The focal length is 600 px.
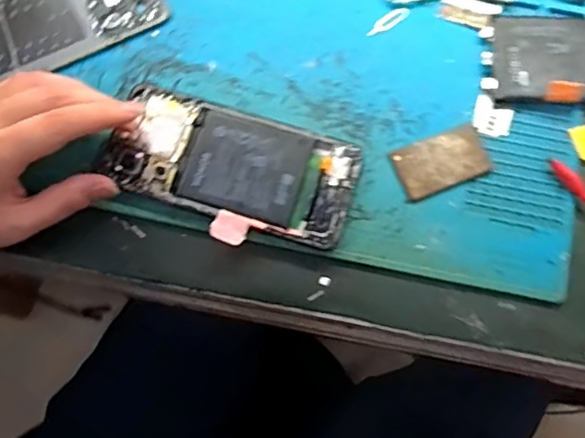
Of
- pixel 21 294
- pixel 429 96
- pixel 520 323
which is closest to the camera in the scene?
pixel 520 323

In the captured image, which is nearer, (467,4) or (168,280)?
(168,280)

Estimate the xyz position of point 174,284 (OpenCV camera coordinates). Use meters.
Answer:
(-0.075, 0.041, 0.382)

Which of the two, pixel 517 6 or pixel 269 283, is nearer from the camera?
pixel 269 283

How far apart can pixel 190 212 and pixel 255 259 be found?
0.05 meters

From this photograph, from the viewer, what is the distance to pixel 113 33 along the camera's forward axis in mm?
419

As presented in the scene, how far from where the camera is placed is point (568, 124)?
1.308 feet

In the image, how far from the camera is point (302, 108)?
40.6 cm

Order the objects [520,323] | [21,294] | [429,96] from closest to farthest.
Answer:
[520,323] < [429,96] < [21,294]

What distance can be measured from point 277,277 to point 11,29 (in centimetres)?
24.8

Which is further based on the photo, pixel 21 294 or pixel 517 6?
pixel 21 294

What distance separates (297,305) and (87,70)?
21.4 centimetres

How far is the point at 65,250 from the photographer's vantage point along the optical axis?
38.3 cm

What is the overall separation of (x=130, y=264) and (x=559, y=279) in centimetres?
27.0

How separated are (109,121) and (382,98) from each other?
7.02 inches

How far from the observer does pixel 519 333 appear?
0.37 m

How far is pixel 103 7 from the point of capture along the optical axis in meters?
0.42

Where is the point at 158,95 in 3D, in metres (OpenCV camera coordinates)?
(-0.089, -0.082, 0.401)

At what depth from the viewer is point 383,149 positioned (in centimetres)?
39.7

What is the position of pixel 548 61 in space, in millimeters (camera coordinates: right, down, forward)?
(174, -107, 403)

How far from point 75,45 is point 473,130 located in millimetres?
277

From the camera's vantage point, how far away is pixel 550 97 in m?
0.40

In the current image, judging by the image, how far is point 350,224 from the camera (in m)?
0.38
